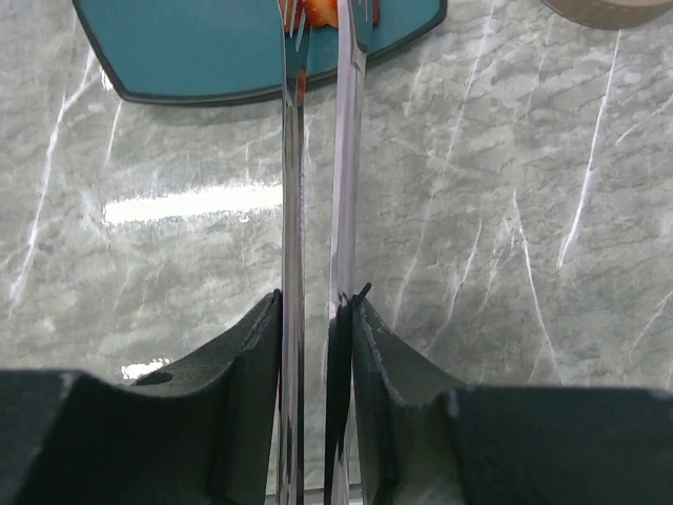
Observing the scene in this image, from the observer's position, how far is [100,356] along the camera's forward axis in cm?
21.7

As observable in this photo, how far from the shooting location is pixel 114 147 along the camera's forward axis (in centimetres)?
21.9

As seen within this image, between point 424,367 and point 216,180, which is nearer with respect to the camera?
point 424,367

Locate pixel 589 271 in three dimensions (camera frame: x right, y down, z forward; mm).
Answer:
(142, 9, 227)

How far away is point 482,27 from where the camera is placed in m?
0.228

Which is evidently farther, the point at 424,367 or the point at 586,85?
the point at 586,85

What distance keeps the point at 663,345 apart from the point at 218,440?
0.858 ft

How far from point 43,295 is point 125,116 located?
0.344 ft

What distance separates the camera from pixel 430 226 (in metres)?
0.225

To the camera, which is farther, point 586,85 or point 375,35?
point 586,85

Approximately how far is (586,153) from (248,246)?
195 millimetres

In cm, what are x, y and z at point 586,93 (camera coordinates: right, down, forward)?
(14.1, -9.1, 22.9)

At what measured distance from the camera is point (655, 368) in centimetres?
22.8

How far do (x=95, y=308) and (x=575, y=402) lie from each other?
0.776 ft

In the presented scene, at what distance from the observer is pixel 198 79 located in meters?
0.202

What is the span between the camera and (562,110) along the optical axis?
228 millimetres

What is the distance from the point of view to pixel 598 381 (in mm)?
226

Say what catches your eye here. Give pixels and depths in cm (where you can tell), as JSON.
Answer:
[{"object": "orange-red food", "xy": [317, 13]}, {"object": "teal plate", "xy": [189, 53], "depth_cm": 20.4}, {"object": "lid", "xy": [620, 8]}]
